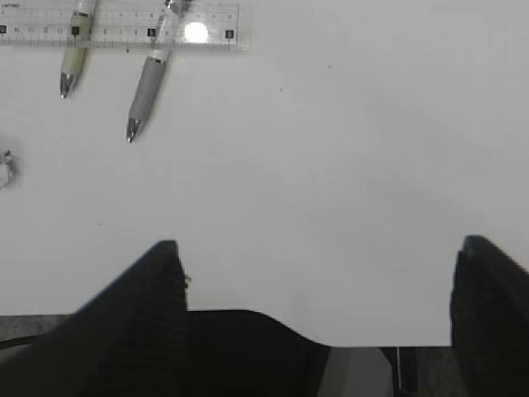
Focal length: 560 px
right shift needed to reach the ruler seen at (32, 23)? (Y/N) -> N.
Would the gripper still be short of the ruler after advancing 20 centimeters in the direction it points? (Y/N) -> Y.
